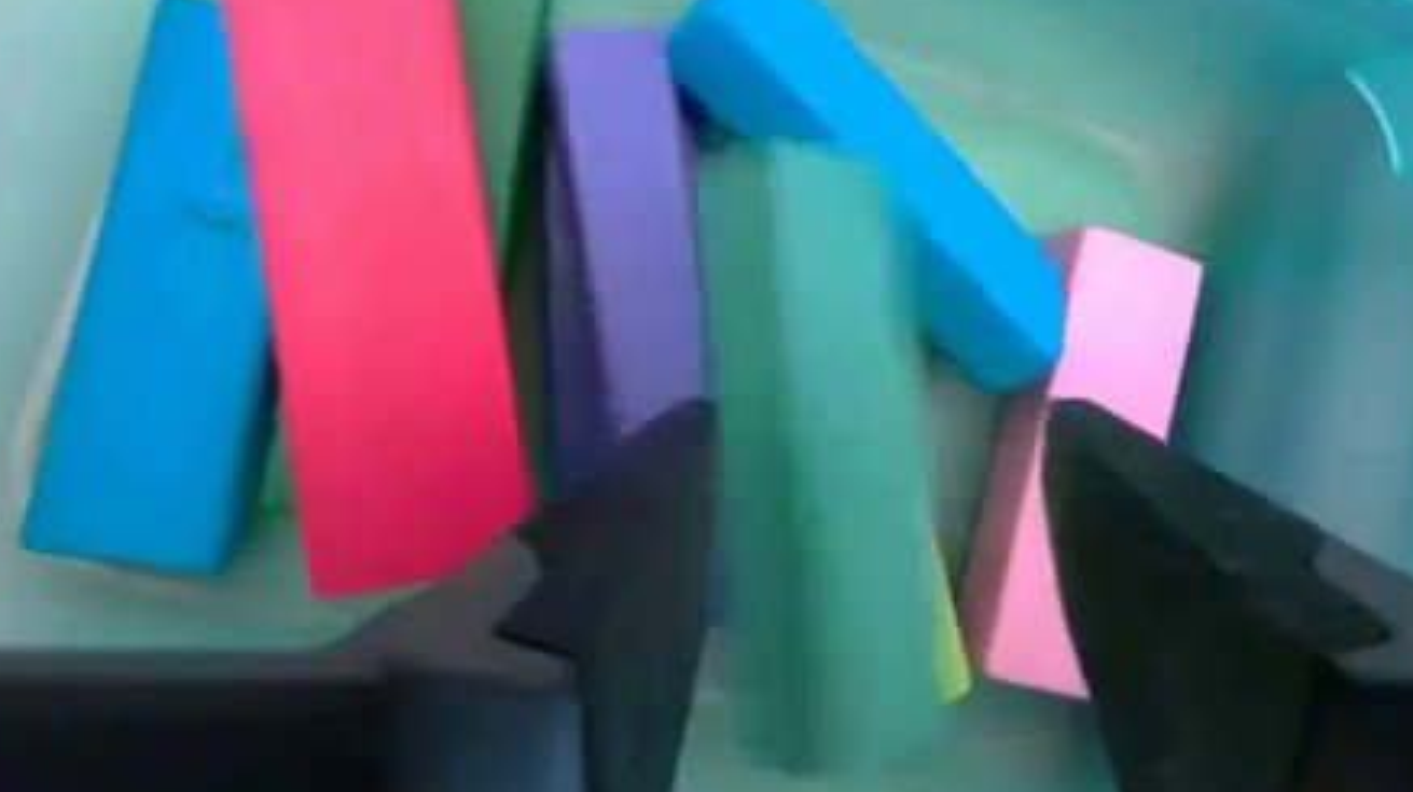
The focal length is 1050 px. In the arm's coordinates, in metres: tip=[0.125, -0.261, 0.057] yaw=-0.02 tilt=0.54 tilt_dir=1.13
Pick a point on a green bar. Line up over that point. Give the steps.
Green bar: pixel (842, 447)
Going straight down, the gripper lands at: (823, 429)
Error right in the picture ≈ 0.003 m
Error up in the picture ≈ -0.002 m
Picture right, in the arm's axes = (cos(yaw), sin(yaw)) = (cos(-0.02), sin(-0.02)) = (1.000, -0.020)
Picture up, in the arm's axes = (-sin(yaw), cos(yaw)) = (0.020, 1.000)
Move = error right * picture right + error up * picture up = 0.003 * (1.000, -0.020) + (-0.002) * (0.020, 1.000) = (0.003, -0.002) m
Goal = tip + move = (0.125, -0.261) + (0.003, -0.002) = (0.128, -0.263) m
Distance to move = sqrt(0.003^2 + (-0.002)^2) = 0.004 m
Already lined up (within 0.02 m)? 0.004 < 0.02, so yes
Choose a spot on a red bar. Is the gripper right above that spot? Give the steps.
Red bar: pixel (373, 237)
Going straight down, the gripper lands at: (823, 429)
Error right in the picture ≈ -0.053 m
Error up in the picture ≈ 0.021 m
Picture right, in the arm's axes = (cos(yaw), sin(yaw)) = (cos(-0.02), sin(-0.02)) = (1.000, -0.020)
Picture up, in the arm's axes = (-sin(yaw), cos(yaw)) = (0.020, 1.000)
Move = error right * picture right + error up * picture up = -0.053 * (1.000, -0.020) + 0.021 * (0.020, 1.000) = (-0.053, 0.022) m
Goal = tip + move = (0.125, -0.261) + (-0.053, 0.022) = (0.072, -0.239) m
Distance to move = sqrt((-0.053)^2 + 0.022^2) = 0.057 m
Lined up (within 0.02 m)? 0.057 >= 0.02, so no
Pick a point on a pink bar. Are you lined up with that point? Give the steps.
Pink bar: pixel (1130, 334)
Going straight down, the gripper lands at: (823, 429)
Error right in the picture ≈ 0.061 m
Error up in the picture ≈ 0.014 m
Picture right, in the arm's axes = (cos(yaw), sin(yaw)) = (cos(-0.02), sin(-0.02)) = (1.000, -0.020)
Picture up, in the arm's axes = (-sin(yaw), cos(yaw)) = (0.020, 1.000)
Move = error right * picture right + error up * picture up = 0.061 * (1.000, -0.020) + 0.014 * (0.020, 1.000) = (0.061, 0.013) m
Goal = tip + move = (0.125, -0.261) + (0.061, 0.013) = (0.186, -0.248) m
Distance to move = sqrt(0.061^2 + 0.013^2) = 0.062 m
Lined up (within 0.02 m)? 0.062 >= 0.02, so no
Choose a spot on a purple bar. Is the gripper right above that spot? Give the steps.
Purple bar: pixel (622, 224)
Going straight down, the gripper lands at: (823, 429)
Error right in the picture ≈ -0.026 m
Error up in the picture ≈ 0.025 m
Picture right, in the arm's axes = (cos(yaw), sin(yaw)) = (cos(-0.02), sin(-0.02)) = (1.000, -0.020)
Picture up, in the arm's axes = (-sin(yaw), cos(yaw)) = (0.020, 1.000)
Move = error right * picture right + error up * picture up = -0.026 * (1.000, -0.020) + 0.025 * (0.020, 1.000) = (-0.025, 0.026) m
Goal = tip + move = (0.125, -0.261) + (-0.025, 0.026) = (0.100, -0.235) m
Distance to move = sqrt((-0.025)^2 + 0.026^2) = 0.036 m
Lined up (within 0.02 m)? 0.036 >= 0.02, so no
